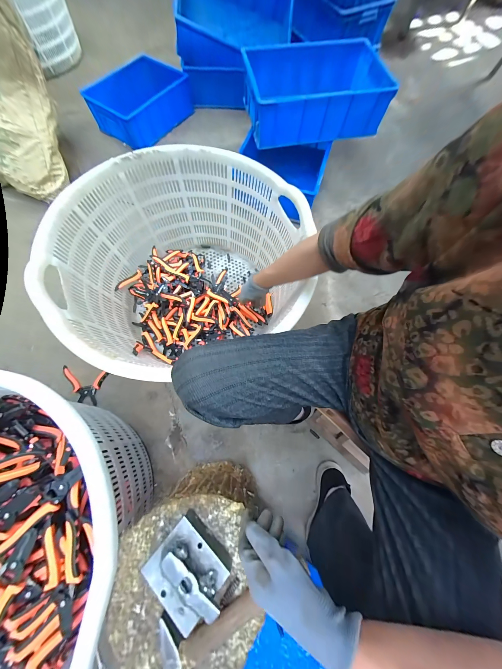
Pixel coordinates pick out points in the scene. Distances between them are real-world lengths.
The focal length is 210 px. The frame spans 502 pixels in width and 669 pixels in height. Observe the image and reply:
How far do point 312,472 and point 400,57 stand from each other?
7.277 ft

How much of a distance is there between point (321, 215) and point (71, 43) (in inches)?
66.11

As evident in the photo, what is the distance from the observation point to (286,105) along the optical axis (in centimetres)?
72.2

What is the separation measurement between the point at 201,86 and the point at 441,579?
175.1 centimetres

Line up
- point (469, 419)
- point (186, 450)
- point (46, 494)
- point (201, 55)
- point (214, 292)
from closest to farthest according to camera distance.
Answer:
point (469, 419), point (46, 494), point (186, 450), point (214, 292), point (201, 55)

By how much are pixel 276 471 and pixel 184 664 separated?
405 mm

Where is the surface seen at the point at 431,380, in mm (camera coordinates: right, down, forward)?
(156, 40, 186)

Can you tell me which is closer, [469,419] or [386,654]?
[469,419]

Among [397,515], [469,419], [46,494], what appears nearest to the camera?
[469,419]

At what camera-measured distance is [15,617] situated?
34.6cm

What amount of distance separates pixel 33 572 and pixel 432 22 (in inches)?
115.51

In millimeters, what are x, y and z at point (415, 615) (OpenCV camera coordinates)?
(189, 323, 247)

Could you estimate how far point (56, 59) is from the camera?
3.752ft

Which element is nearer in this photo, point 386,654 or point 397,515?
point 386,654

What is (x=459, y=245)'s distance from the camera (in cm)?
16.5

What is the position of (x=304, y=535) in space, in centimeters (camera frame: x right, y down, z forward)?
(14.8, 55.5, 59.1)

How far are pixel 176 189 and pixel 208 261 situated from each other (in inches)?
9.99

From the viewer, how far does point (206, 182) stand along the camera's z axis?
66.5 cm

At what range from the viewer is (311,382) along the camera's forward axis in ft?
1.158

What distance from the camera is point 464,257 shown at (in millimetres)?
168

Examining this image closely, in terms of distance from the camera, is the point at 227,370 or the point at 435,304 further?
the point at 227,370

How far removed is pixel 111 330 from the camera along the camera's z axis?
0.592 meters

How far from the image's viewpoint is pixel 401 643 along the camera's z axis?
0.696 feet
